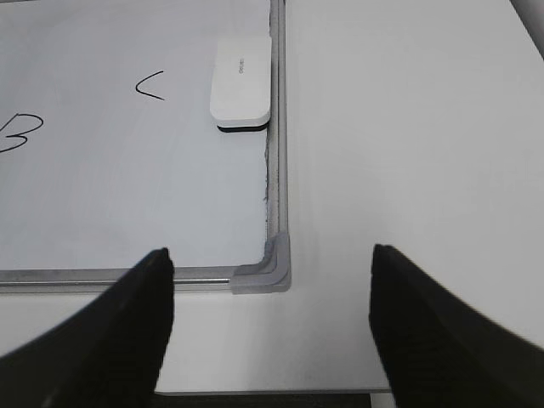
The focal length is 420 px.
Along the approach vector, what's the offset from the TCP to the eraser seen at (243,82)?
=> 32.8cm
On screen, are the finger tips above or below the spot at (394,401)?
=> above
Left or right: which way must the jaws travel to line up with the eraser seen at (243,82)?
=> left
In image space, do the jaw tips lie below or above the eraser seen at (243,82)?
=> below
